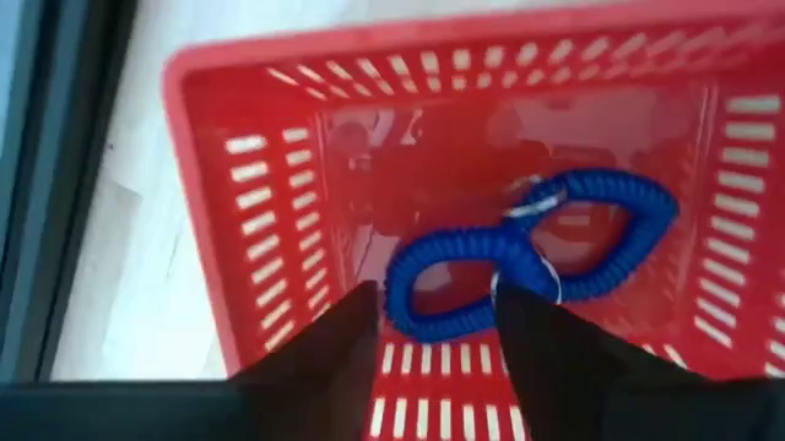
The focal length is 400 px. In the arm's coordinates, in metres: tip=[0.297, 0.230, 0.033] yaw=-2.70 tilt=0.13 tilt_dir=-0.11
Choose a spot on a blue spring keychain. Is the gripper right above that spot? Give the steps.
Blue spring keychain: pixel (528, 250)
Going straight down, the gripper lands at: (434, 262)
Offset right in the image ~ 0.030 m
Offset up in the image ~ 0.006 m
Image right, in the arm's axes = (cos(yaw), sin(yaw)) = (cos(-2.70), sin(-2.70)) = (-0.904, -0.427)
Image up, in the arm's axes = (-sin(yaw), cos(yaw)) = (0.427, -0.904)
Move = offset right * image right + offset up * image up = 0.030 * (-0.904, -0.427) + 0.006 * (0.427, -0.904) = (-0.025, -0.018) m
Goal = tip + move = (0.297, 0.230) + (-0.025, -0.018) = (0.272, 0.212) m
Distance to move = sqrt((-0.025)**2 + (-0.018)**2) = 0.031 m
Lined up (within 0.02 m)? 0.031 >= 0.02, so no
